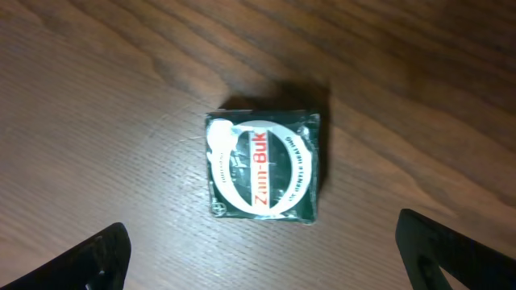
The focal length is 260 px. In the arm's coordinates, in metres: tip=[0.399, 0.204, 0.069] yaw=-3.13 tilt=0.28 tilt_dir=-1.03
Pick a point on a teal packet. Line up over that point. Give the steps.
Teal packet: pixel (262, 143)
Going straight down, the gripper lands at: (270, 188)
Offset right in the picture ≈ -0.005 m
Offset up in the picture ≈ 0.025 m
Picture right, in the arm's axes = (cos(yaw), sin(yaw)) = (cos(-3.13), sin(-3.13)) = (-1.000, -0.012)
Picture up, in the arm's axes = (-sin(yaw), cos(yaw)) = (0.012, -1.000)
Move = offset right × picture right + offset up × picture up = -0.005 × (-1.000, -0.012) + 0.025 × (0.012, -1.000) = (0.005, -0.025) m
Target = tip + move = (0.399, 0.204) + (0.005, -0.025) = (0.404, 0.179) m
Distance to move = √(0.005² + (-0.025)²) = 0.025 m
Lined up already (within 0.02 m)? 0.025 ≥ 0.02, so no
